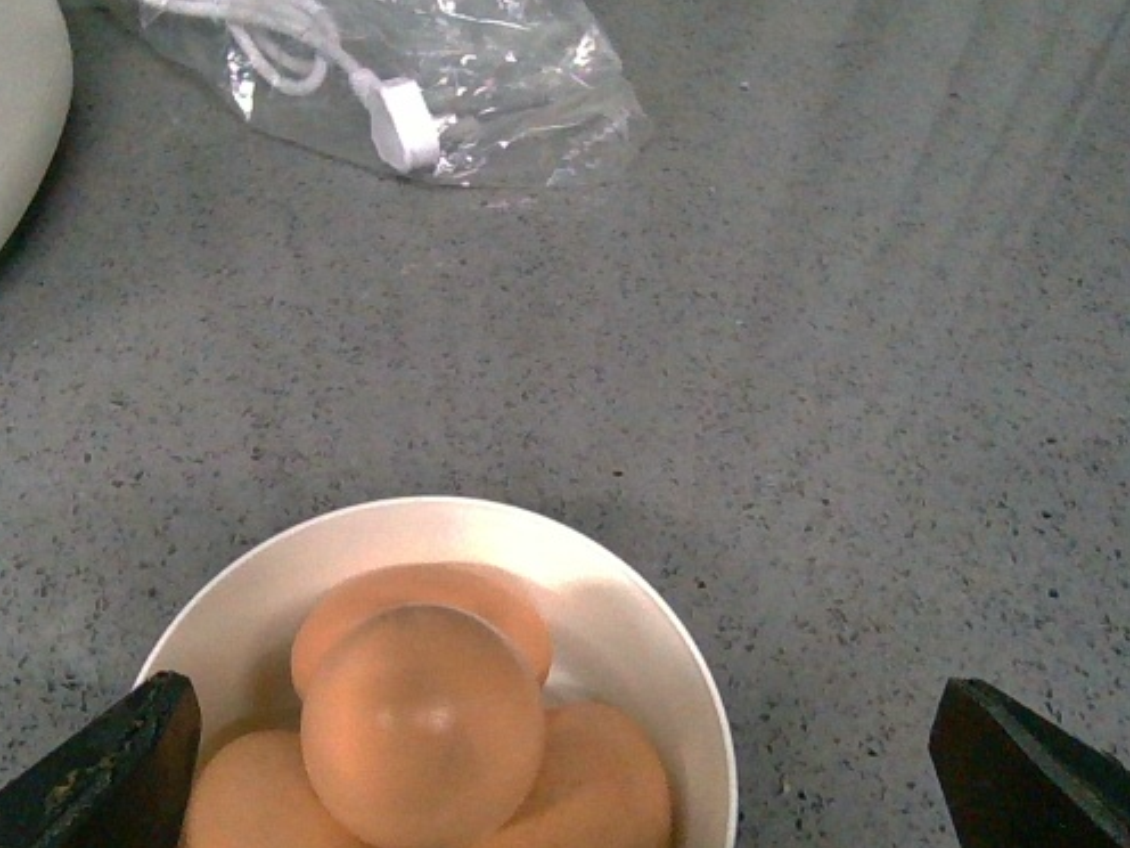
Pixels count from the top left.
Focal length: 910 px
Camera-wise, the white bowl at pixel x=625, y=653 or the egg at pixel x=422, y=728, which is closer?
The egg.

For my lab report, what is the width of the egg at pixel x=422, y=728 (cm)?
4.1 centimetres.

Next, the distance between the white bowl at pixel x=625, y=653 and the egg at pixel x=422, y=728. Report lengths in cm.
6.8 centimetres.

